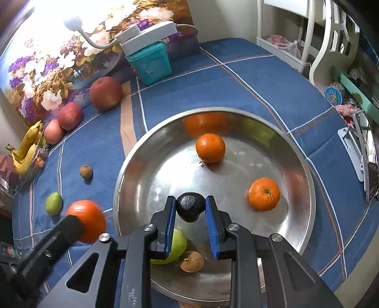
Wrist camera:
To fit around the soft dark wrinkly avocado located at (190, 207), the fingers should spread 24 millimeters.
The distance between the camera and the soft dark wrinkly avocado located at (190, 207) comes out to 117 millimeters.
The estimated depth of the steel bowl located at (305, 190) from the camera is 123 millimeters.
